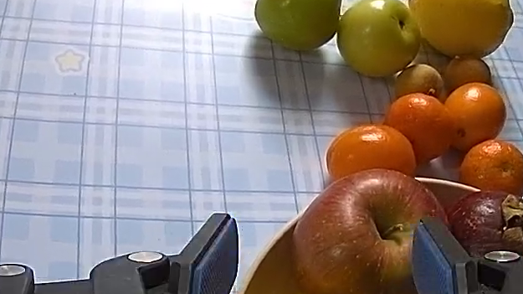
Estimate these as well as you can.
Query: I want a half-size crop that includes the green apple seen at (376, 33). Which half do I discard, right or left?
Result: left
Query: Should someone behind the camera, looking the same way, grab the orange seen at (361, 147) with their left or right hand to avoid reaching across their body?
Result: right
